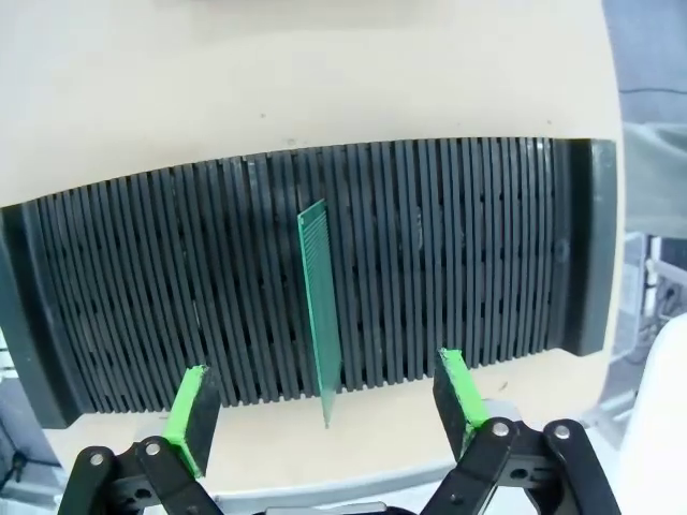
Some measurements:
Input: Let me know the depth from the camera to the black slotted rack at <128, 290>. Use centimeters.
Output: 24.1 cm.
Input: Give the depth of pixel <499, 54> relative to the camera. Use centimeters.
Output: 25.8 cm.
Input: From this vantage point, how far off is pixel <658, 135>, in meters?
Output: 1.222 m.
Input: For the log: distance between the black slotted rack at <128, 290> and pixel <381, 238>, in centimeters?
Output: 17.9 cm.
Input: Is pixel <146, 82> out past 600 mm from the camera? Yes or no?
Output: No.
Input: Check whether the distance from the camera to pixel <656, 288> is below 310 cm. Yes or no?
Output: Yes.
